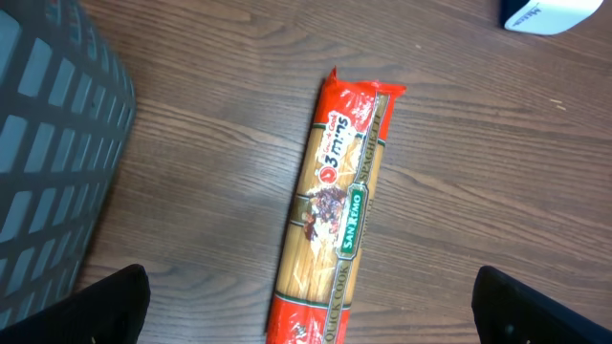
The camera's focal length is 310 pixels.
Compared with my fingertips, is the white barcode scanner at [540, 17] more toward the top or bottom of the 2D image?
Top.
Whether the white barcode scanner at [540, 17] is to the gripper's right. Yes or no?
Yes.
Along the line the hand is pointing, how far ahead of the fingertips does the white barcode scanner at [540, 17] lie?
343 mm.
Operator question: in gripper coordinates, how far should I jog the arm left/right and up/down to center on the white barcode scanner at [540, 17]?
Right by 280 mm / up by 77 mm.
